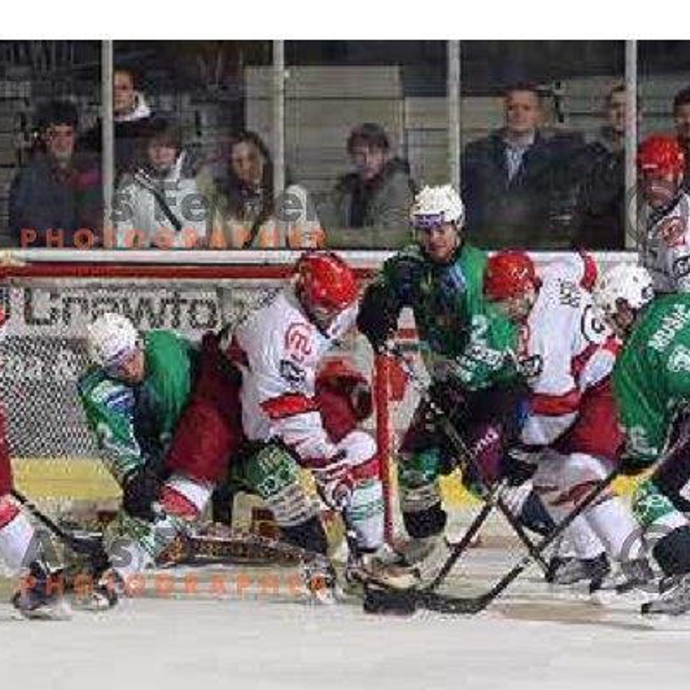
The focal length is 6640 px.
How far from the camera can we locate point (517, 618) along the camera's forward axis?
15035mm

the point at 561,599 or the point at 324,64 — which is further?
the point at 324,64

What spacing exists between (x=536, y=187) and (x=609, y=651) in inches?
206

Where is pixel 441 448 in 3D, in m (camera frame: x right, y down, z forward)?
(0.23, 0.24, 15.64)

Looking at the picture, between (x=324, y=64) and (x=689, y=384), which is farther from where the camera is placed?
(x=324, y=64)

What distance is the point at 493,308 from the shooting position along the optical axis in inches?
605

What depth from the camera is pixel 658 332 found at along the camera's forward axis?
46.6 ft

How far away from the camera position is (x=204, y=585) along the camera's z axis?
16149 millimetres

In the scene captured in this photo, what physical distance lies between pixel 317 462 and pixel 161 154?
429 centimetres

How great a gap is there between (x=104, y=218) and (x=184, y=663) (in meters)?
5.47

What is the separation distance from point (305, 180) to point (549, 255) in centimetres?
75

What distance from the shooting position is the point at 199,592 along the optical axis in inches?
629

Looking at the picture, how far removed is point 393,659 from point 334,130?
17.8 feet

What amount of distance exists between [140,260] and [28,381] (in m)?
0.76

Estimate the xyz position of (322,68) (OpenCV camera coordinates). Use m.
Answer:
(-0.06, -0.80, 19.14)

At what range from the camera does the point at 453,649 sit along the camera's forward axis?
1416 cm

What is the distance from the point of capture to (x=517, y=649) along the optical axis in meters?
14.2

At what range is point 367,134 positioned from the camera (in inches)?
756

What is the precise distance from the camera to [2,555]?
14568 mm

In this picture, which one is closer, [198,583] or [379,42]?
[198,583]

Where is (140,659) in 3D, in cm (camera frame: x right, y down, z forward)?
(-43, 66, 1393)
